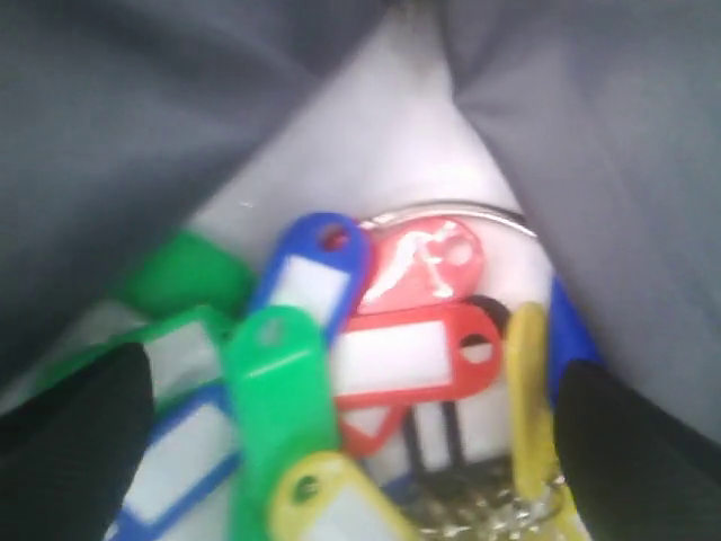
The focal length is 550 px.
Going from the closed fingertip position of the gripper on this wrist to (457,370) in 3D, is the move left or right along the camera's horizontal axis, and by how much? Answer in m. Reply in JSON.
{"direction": "right", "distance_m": 0.024}

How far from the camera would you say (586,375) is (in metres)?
0.109

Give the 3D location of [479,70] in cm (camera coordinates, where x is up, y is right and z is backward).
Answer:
(3.8, 2.6, -12.1)

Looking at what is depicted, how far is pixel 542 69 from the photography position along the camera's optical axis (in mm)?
116

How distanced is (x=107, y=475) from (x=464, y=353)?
0.077m

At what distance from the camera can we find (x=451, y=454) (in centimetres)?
13.8

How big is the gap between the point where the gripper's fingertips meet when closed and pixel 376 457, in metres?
0.028

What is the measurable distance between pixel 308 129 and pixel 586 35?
6.3cm

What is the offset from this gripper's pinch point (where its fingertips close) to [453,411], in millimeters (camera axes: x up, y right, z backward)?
(-9, 24, -17)

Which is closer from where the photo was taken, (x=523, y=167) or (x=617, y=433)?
(x=617, y=433)

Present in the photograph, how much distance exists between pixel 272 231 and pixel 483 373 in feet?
0.199

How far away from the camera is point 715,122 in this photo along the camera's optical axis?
11.7 centimetres

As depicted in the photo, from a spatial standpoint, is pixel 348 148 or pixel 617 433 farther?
pixel 348 148

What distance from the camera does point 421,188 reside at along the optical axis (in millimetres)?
134

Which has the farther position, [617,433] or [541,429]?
[541,429]

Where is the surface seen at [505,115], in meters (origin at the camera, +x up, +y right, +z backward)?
(0.029, 0.032, -0.123)

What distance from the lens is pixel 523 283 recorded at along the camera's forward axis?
0.135 m

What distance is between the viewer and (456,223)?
0.132 meters

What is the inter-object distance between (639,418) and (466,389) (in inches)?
1.69

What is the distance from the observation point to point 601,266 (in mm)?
124

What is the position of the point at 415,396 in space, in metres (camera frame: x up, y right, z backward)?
(-0.035, 0.013, -0.131)

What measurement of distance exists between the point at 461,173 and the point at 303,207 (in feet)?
0.128

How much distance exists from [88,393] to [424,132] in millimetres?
88

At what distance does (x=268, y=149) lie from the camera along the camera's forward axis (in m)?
0.132
